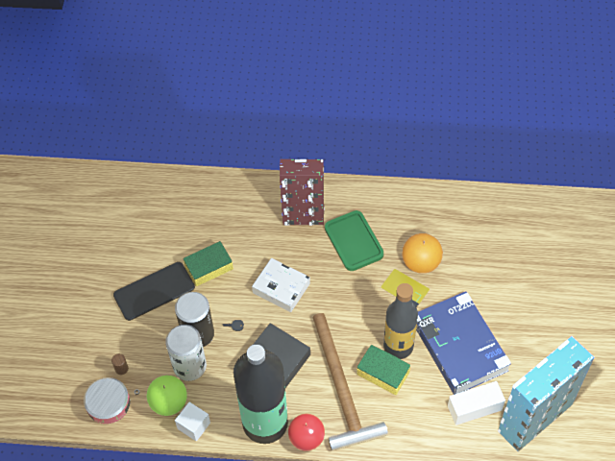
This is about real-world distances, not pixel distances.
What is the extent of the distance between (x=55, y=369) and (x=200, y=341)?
321 millimetres

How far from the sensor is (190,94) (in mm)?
3675

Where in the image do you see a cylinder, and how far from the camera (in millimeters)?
(119, 364), 2185 millimeters

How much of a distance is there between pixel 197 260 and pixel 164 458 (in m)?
0.920

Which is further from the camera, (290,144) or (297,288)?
(290,144)

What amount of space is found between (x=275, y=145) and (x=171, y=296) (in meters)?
1.336

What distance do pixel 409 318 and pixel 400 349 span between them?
0.111 metres

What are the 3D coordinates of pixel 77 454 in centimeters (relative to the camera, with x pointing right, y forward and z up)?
(-61.9, 304.3, -60.4)

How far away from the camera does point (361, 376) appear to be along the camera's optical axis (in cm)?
220.1

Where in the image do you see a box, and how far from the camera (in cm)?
(281,284), 228.6 cm

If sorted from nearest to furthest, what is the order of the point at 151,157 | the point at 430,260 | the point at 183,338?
the point at 183,338
the point at 430,260
the point at 151,157

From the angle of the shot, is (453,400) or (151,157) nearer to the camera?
(453,400)

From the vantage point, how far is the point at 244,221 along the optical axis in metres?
2.401

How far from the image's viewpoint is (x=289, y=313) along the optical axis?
228.5 cm

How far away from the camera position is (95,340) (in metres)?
2.261

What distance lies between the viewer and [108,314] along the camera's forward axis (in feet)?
7.517

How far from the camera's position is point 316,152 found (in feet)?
11.635

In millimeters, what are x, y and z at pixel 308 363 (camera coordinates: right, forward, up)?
(3, 2226, -262)

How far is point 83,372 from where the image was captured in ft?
7.303
